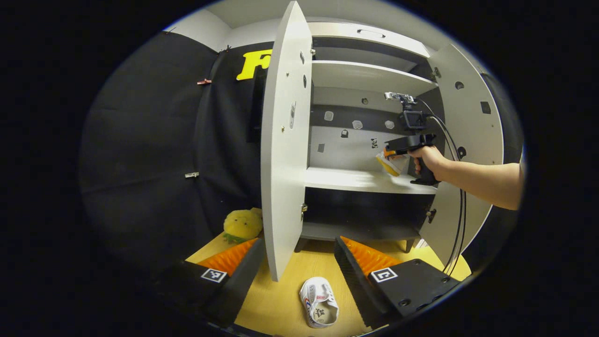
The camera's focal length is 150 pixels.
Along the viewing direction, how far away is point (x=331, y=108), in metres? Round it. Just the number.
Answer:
0.63
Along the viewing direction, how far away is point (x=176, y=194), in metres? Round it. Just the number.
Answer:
0.65
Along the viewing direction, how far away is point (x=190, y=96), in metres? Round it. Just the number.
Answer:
0.64
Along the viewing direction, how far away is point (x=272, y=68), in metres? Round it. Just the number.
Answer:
0.15
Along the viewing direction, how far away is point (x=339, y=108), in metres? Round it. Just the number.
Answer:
0.63
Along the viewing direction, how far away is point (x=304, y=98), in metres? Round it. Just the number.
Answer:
0.30
